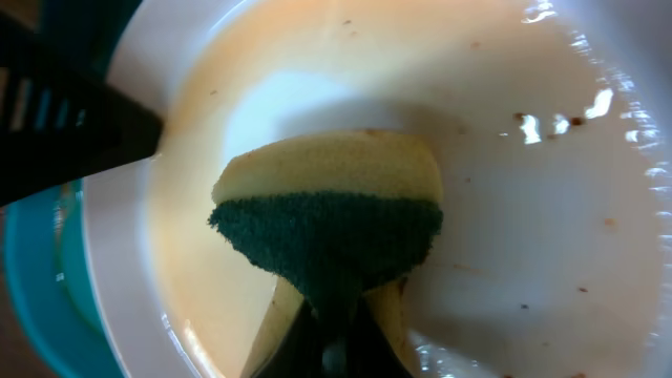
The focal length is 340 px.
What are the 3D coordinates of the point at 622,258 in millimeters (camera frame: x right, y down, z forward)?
(72, 18, 84)

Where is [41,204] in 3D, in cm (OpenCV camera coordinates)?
(-13.3, 0.8, 15.4)

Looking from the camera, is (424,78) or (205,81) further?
(205,81)

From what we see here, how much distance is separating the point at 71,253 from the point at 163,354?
2.66 inches

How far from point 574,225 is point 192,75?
130 mm

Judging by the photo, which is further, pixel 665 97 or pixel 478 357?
pixel 478 357

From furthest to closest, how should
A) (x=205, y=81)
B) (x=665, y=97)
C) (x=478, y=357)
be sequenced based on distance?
(x=205, y=81) → (x=478, y=357) → (x=665, y=97)

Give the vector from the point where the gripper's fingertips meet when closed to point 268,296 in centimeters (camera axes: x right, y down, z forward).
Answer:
(-2.2, 0.3, 2.3)

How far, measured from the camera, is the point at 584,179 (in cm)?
8.6

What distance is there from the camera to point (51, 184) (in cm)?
10.2

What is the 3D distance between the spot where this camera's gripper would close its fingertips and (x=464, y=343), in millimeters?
40

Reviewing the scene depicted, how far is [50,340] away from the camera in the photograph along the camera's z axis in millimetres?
151

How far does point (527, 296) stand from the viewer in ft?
0.305

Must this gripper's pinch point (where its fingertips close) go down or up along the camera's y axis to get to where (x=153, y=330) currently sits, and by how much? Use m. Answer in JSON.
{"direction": "down", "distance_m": 0.024}

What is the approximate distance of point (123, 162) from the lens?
12.2cm

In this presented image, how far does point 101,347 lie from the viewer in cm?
15.3

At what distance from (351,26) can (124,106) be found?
7.9 centimetres

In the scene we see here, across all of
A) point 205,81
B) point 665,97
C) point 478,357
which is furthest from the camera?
point 205,81

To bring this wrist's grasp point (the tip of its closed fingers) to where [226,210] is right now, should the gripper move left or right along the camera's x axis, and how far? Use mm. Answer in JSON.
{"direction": "left", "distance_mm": 28}

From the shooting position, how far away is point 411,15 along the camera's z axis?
9.4 centimetres

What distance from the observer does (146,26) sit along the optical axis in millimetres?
123

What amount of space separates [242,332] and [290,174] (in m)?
0.072

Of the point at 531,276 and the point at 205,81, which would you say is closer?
the point at 531,276

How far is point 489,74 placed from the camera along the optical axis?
0.301 feet

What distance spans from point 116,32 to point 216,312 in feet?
0.394

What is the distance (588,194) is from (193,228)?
12.7cm

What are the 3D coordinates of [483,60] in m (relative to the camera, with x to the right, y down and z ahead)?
(0.041, -0.034, 0.091)
